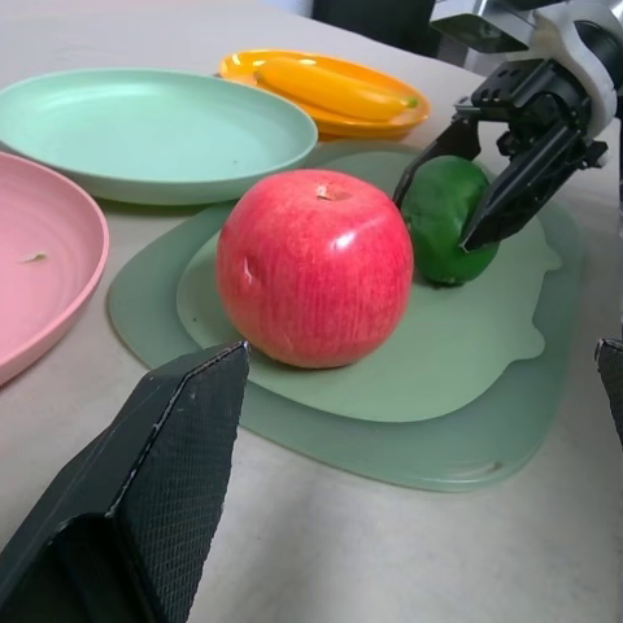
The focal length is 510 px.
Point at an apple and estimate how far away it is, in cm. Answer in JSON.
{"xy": [316, 245], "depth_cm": 17.2}
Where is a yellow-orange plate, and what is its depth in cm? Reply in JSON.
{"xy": [238, 68], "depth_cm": 46.6}
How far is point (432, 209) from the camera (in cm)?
25.5
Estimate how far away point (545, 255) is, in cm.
32.6
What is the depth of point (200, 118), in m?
0.379
